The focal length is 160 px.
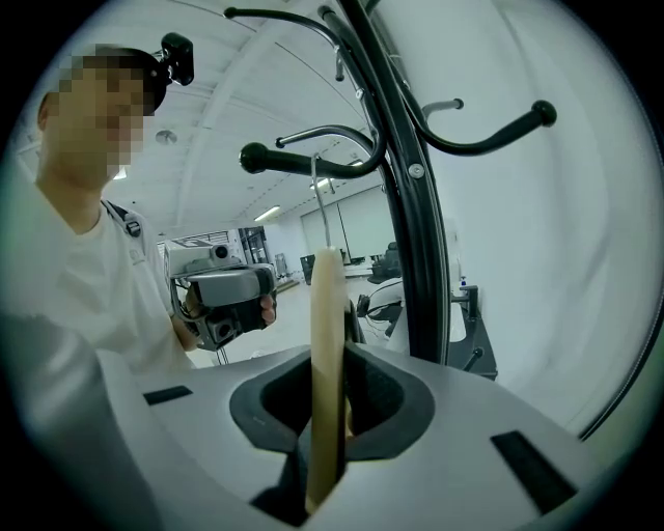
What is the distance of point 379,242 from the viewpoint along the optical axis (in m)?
4.10

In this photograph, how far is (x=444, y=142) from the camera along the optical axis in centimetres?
9.2

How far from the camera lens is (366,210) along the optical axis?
159.11 inches

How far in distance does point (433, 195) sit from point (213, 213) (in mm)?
4899

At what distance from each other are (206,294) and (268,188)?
12.950 feet

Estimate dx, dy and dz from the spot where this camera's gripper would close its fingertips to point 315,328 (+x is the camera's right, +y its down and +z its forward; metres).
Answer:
(-0.003, -0.016, -0.021)

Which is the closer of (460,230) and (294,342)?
(460,230)

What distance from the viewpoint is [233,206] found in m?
3.63

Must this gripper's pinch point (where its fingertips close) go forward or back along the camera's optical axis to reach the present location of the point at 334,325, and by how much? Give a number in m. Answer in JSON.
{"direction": "back", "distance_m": 0.019}

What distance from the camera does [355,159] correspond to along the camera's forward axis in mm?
2762

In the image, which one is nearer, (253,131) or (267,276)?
(267,276)

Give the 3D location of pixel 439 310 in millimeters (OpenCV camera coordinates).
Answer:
(95, 42, 122)

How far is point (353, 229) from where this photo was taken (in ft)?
14.44

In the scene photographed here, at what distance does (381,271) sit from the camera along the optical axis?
316.8 centimetres

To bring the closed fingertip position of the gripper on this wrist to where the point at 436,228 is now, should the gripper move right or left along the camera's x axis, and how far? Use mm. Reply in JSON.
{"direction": "right", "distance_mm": 90}

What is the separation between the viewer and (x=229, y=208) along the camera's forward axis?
3.66m

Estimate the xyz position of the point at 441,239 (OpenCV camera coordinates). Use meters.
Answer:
(0.090, -0.021, 0.115)

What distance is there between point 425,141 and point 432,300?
0.14 m

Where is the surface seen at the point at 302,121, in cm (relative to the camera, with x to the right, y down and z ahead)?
(-39.4, -181.2, 156.5)

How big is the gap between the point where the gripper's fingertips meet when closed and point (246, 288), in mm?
75

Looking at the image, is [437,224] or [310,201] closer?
[437,224]

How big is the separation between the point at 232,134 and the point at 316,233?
3.56 metres

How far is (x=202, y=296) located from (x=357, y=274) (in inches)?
180.56

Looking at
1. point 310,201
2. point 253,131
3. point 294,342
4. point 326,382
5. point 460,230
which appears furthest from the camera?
point 310,201

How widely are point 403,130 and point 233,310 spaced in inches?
10.57

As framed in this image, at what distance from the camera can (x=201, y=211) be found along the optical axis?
3.07 m

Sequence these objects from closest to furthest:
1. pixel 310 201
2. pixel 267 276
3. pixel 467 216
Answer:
1. pixel 267 276
2. pixel 467 216
3. pixel 310 201
